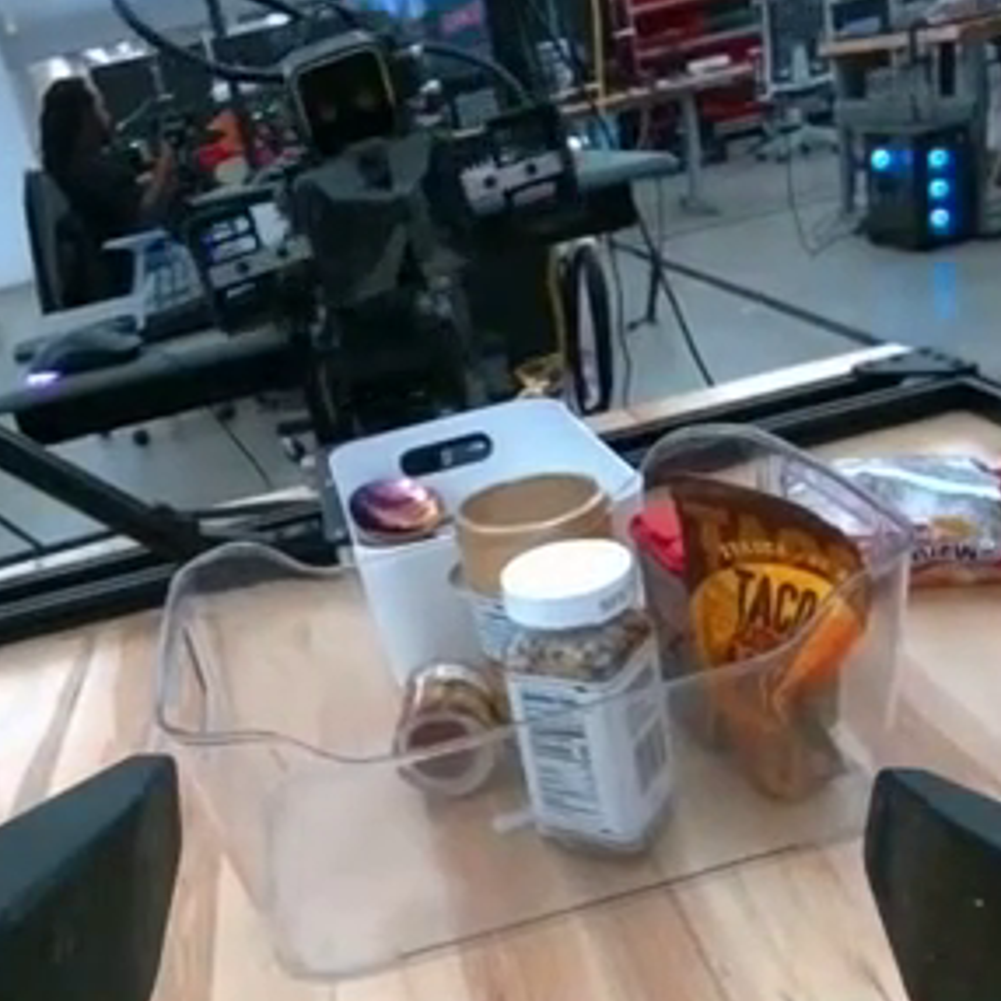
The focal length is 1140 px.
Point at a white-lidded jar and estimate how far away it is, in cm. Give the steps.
Location: (582, 670)
Opposite edges: (559, 545), (615, 848)
Span in pixels = √((615 - 559)² + (848 - 545)²) = 308 px
Physical span ≈ 10.5 cm
Distance = focal length × physical span / span in pixels = 1140 × 10.5 / 308 = 38.9 cm
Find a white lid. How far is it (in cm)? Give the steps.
Location: (575, 579)
Opposite edges: (502, 584), (635, 584)
Span in pixels = 635 - 502 = 133 px
Physical span ≈ 4.4 cm
Distance = focal length × physical span / span in pixels = 1140 × 4.4 / 133 = 37.7 cm
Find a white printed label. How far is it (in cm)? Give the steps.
Location: (600, 747)
Opposite edges: (526, 768), (667, 740)
Span in pixels = √((667 - 526)² + (768 - 740)²) = 144 px
Physical span ≈ 4.7 cm
Distance = focal length × physical span / span in pixels = 1140 × 4.7 / 144 = 37.2 cm
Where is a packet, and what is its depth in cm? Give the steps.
Location: (778, 561)
Opposite edges: (761, 491), (802, 792)
Span in pixels = √((802 - 761)² + (792 - 491)²) = 304 px
Physical span ≈ 10.4 cm
Distance = focal length × physical span / span in pixels = 1140 × 10.4 / 304 = 39.0 cm
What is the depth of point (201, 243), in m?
0.543
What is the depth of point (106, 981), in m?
0.088
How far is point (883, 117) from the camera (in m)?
4.494
